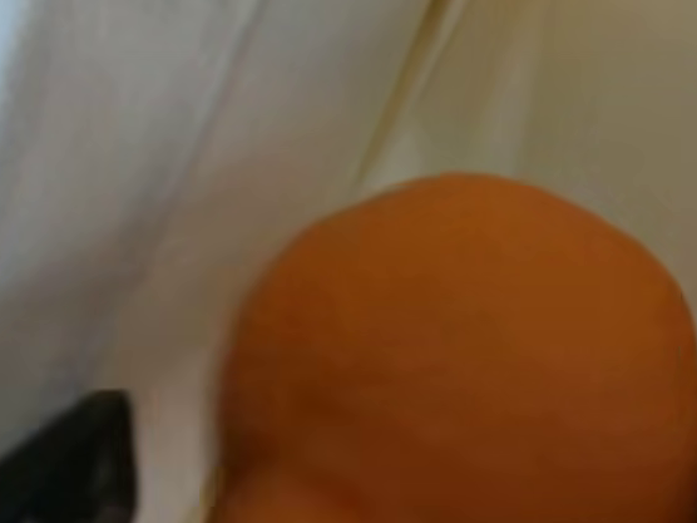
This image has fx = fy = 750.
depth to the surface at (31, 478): 3.8 in
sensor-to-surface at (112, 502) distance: 4.9 in
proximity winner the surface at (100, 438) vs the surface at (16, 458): the surface at (16, 458)
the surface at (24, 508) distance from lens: 3.7 in
